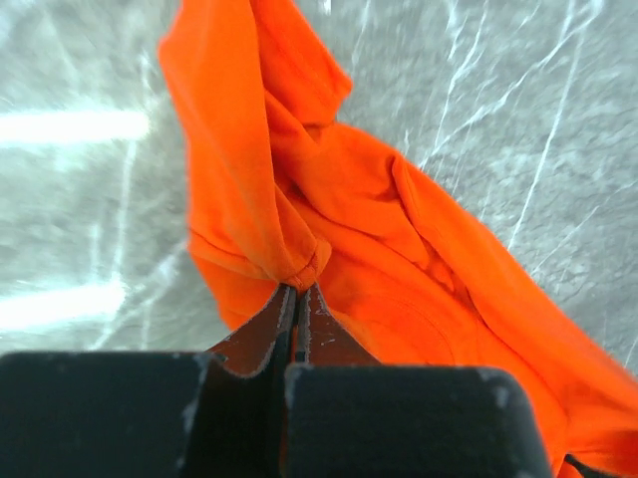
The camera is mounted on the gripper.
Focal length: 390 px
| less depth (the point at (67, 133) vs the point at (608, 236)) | the point at (67, 133) |
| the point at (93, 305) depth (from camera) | 22 cm |
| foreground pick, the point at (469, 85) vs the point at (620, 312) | the point at (469, 85) |
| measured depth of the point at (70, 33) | 19 cm |
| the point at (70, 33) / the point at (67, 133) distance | 5 cm |
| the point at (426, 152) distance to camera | 28 cm |
